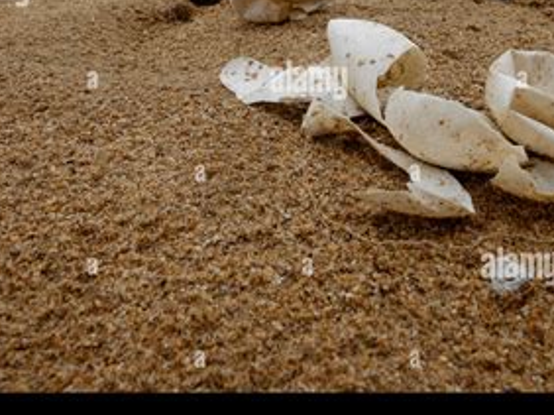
Q: Depth to the broken eggshell fragment at [421, 177], please. A rough figure will do. Tell me briefly.
A: The camera is 0.19 m from the broken eggshell fragment at [421, 177].
Q: i need the depth for the point at [419, 205]
A rough figure will do. Tell me briefly.
A: Depth: 0.18 m.
Q: Is the distance from the camera to the point at [73, 235] greater than the distance to the point at [519, 353]?
A: Yes.
Q: Please give distance of the point at [519, 353] from the broken eggshell fragment at [421, 177]. A rough figure will do. Tell me briefly.
A: About 0.05 m, straight-line.
Q: At what distance from the camera does the point at [486, 209] appear? A rough figure will do. Tell me briefly.
A: Roughly 0.19 m from the viewpoint.
